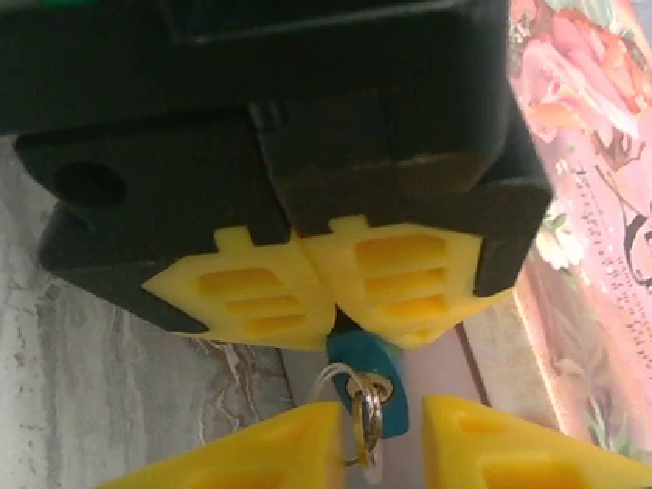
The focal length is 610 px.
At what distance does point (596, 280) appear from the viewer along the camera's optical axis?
150 mm

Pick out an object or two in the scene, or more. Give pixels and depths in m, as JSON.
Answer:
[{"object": "blue padlock", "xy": [378, 371], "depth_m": 0.106}, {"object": "pink box", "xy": [623, 182], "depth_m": 0.180}]

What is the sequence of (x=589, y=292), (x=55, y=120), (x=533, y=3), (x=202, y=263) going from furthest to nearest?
1. (x=533, y=3)
2. (x=589, y=292)
3. (x=202, y=263)
4. (x=55, y=120)

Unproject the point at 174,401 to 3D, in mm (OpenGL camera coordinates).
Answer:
(-38, -40, -161)

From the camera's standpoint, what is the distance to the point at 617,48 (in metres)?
0.217

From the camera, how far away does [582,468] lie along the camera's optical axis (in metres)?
0.069

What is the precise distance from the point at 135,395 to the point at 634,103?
189 millimetres

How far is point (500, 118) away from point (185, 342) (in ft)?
0.448

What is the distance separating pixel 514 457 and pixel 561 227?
8.7 cm

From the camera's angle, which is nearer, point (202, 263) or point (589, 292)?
point (202, 263)

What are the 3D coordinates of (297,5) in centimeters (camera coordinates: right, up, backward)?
(-0.2, 1.5, -3.8)

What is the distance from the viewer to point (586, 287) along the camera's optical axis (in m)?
0.145

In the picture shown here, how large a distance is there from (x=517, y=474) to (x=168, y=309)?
0.046m

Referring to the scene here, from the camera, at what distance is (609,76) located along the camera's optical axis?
20.2 cm

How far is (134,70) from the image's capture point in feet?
0.130

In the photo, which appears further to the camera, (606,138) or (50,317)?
(606,138)

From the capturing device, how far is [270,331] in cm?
9.1

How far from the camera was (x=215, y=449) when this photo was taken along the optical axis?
78 millimetres
